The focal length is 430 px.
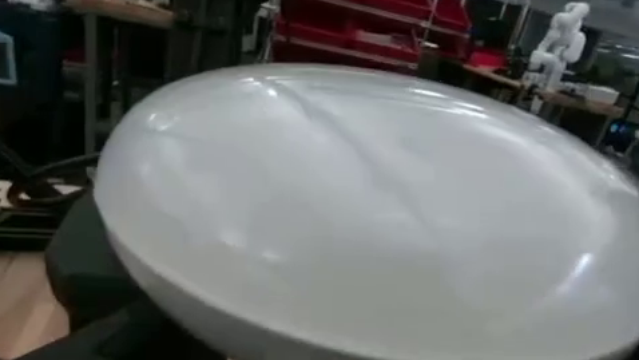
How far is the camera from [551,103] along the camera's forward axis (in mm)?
3003

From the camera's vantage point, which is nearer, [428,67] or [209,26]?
[209,26]

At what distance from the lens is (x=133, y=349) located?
60 millimetres

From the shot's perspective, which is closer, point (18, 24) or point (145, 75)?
point (18, 24)

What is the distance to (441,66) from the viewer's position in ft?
12.231

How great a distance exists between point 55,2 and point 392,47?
215.9 centimetres

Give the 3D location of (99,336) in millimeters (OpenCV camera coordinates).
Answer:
(-33, 23, 65)

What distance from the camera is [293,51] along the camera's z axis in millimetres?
3166

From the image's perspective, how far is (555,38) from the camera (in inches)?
113.44

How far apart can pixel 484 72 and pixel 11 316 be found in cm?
372.5

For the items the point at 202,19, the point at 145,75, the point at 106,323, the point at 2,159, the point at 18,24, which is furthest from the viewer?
the point at 145,75

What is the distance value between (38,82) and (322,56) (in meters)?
1.834

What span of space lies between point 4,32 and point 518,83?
3130mm

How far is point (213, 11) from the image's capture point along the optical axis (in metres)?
0.331

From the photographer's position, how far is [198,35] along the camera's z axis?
326 millimetres

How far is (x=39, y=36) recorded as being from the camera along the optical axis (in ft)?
6.347

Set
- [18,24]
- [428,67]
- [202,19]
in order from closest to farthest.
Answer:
[202,19], [18,24], [428,67]

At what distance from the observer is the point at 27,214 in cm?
54.7

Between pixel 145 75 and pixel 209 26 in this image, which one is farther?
pixel 145 75

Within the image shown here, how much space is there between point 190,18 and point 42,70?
2.057 metres

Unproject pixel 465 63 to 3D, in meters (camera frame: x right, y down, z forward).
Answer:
(1.277, -1.010, 3.746)

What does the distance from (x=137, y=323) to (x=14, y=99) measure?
2.362 metres

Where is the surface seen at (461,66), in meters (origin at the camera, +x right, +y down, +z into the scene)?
(1.238, -0.983, 3.734)
